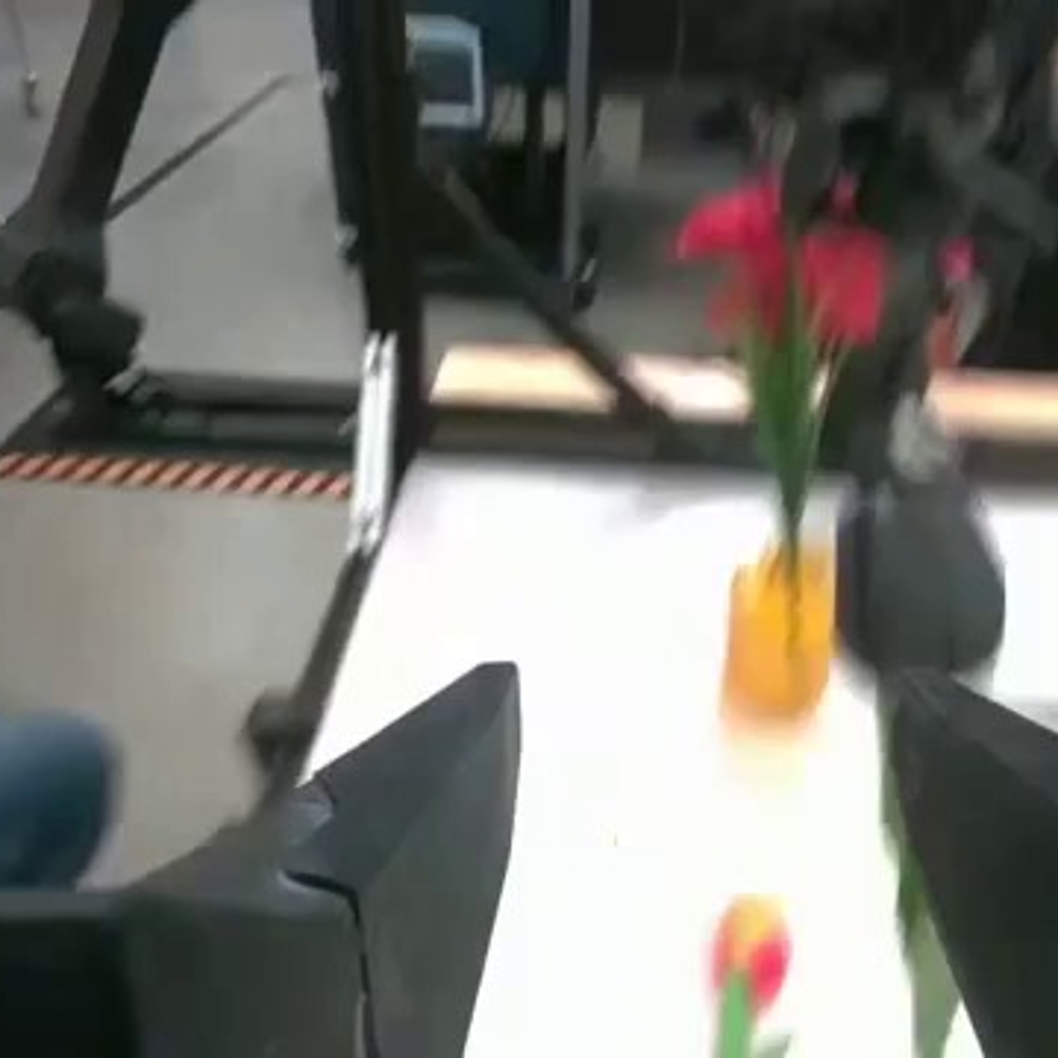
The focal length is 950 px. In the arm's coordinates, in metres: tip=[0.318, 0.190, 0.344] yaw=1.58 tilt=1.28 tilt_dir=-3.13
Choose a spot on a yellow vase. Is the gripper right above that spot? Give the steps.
Yellow vase: pixel (777, 598)
Going straight down, the gripper lands: below the picture
Gap right in the picture ≈ 0.070 m
Gap up in the picture ≈ 0.320 m
Picture right, in the arm's axes = (cos(yaw), sin(yaw)) = (cos(1.58), sin(1.58)) = (-0.009, 1.000)
Picture up, in the arm's axes = (-sin(yaw), cos(yaw)) = (-1.000, -0.009)
Move = gap right · picture right + gap up · picture up = 0.070 · (-0.009, 1.000) + 0.320 · (-1.000, -0.009) = (-0.321, 0.067) m
Goal = tip + move = (0.318, 0.190) + (-0.321, 0.067) = (-0.003, 0.257) m
Distance to move = √((-0.321)² + 0.067²) = 0.328 m
Lined up (within 0.02 m)? 0.328 ≥ 0.02, so no
